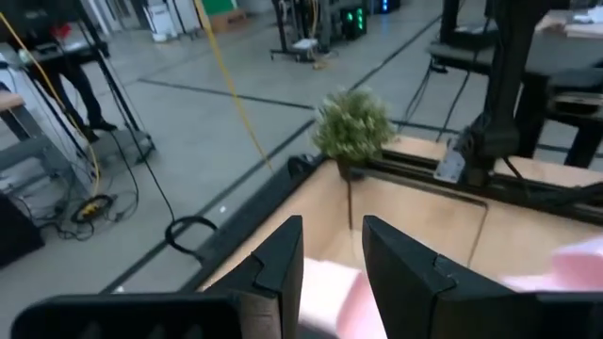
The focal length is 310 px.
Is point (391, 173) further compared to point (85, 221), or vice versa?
point (85, 221)

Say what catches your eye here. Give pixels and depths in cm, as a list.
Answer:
- potted plant [353, 122]: 61.5 cm

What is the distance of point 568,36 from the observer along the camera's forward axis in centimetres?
95.9

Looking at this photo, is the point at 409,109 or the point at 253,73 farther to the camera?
the point at 253,73

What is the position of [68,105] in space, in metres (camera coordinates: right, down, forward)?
(-1.916, -0.544, 2.449)

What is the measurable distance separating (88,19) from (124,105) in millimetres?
766

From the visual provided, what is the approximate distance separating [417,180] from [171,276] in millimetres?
1452

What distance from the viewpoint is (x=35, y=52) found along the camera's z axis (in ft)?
6.858

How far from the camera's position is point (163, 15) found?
578.7cm

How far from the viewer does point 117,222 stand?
2.104m

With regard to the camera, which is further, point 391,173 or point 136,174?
point 136,174

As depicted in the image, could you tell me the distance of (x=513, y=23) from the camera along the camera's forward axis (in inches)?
18.31

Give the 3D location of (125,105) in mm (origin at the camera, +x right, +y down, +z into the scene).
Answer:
(-1642, -616, 2785)

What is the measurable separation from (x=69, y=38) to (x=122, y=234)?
1555mm

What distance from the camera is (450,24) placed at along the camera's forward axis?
102.3 centimetres

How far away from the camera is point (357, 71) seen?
384.2 centimetres

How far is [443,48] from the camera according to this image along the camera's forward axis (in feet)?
3.456

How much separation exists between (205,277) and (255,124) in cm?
257.2
